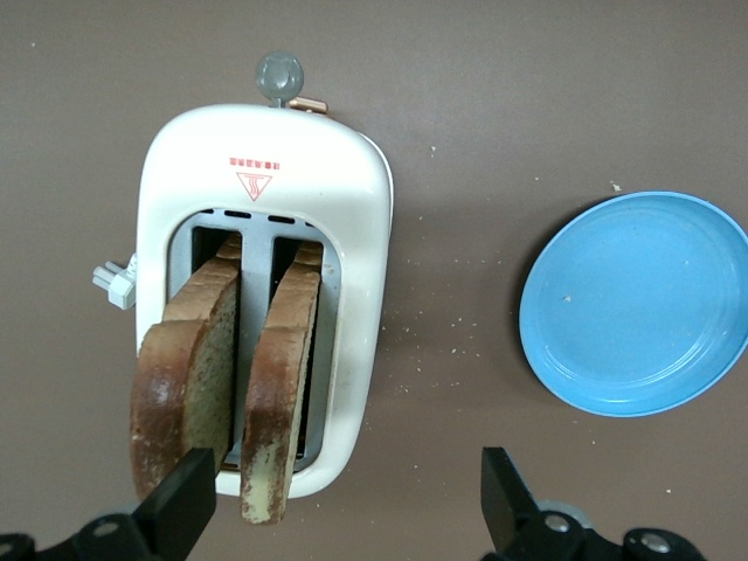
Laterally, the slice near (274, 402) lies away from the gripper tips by 0.03 meters left.
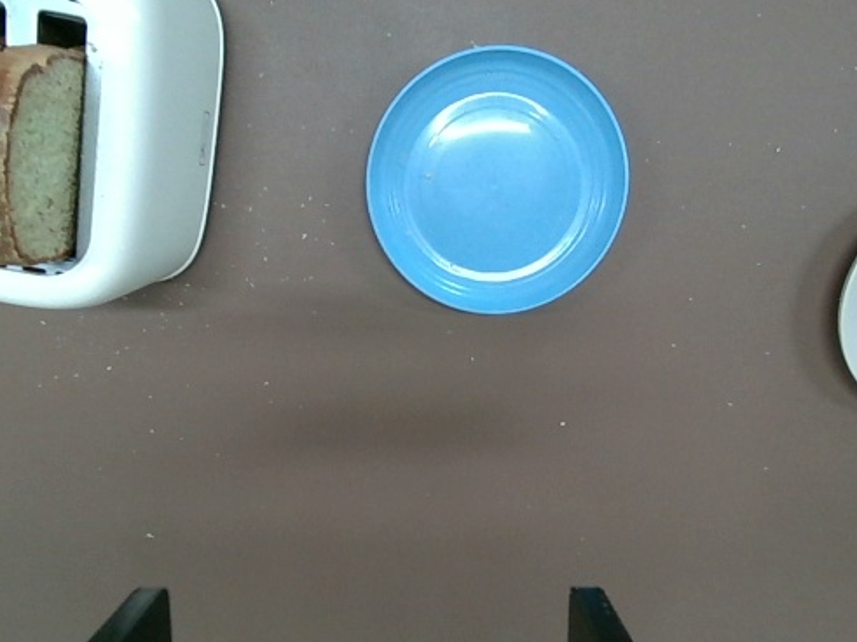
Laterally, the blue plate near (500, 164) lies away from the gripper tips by 0.08 meters right.
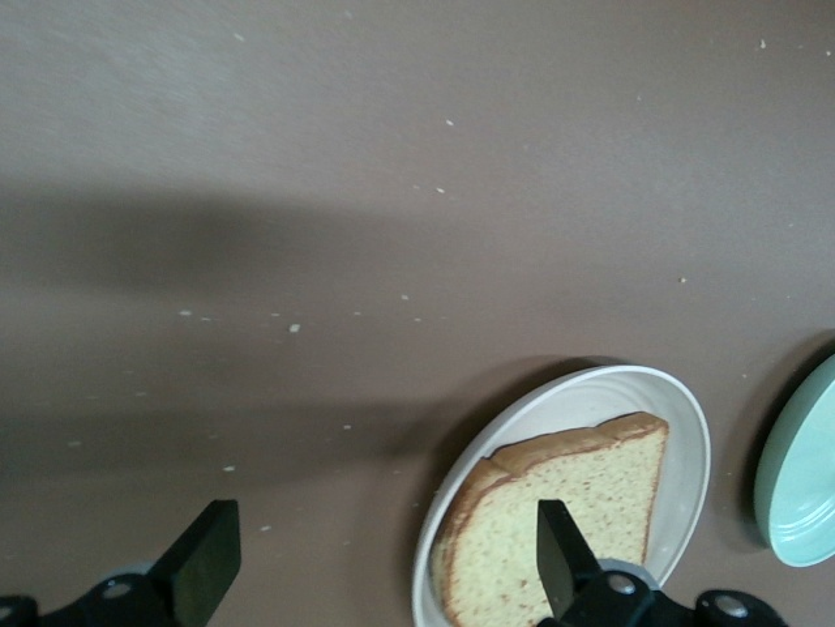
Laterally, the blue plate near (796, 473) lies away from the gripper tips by 0.31 meters right.
